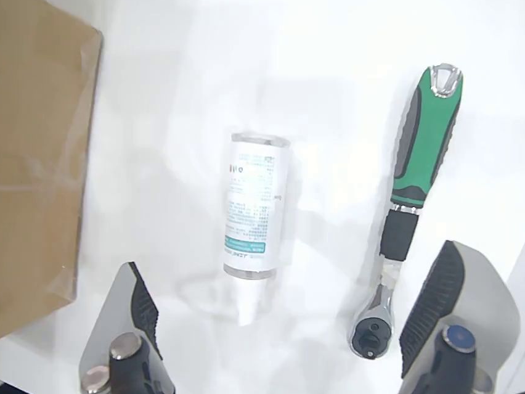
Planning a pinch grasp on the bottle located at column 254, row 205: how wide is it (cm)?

Roughly 3.7 centimeters.

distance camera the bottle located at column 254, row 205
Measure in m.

Roughly 0.194 meters from the viewpoint.

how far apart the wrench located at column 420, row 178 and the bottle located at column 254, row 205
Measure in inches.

My estimate is 4.2 inches.

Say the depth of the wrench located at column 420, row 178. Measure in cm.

About 18.8 centimeters from the camera.

